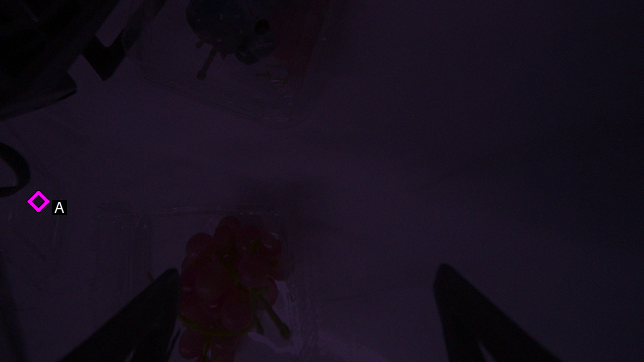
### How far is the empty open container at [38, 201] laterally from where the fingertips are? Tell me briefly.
Probably 368 millimeters to the left.

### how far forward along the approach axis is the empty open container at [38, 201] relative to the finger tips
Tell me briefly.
About 211 millimeters.

